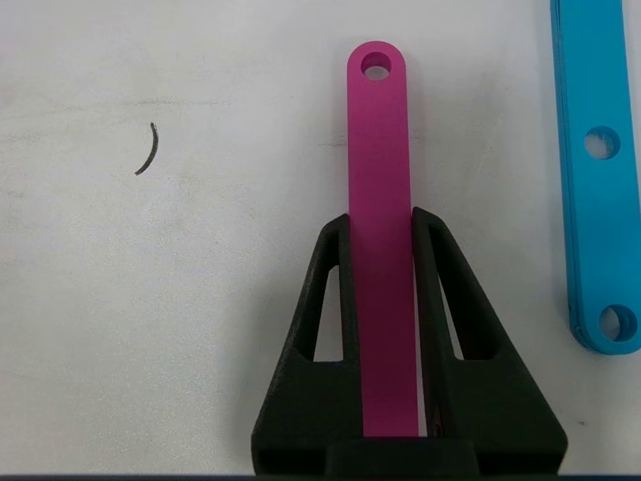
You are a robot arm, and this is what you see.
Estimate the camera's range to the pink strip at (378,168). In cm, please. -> 12.5 centimetres.
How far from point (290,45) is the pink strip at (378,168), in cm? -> 5.2 centimetres.
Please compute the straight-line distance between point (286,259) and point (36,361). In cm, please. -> 8.2 centimetres.
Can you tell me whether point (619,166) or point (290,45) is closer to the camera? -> Point (619,166).
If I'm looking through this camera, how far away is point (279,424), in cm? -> 7.5 centimetres.
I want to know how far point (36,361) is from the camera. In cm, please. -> 13.5 centimetres.
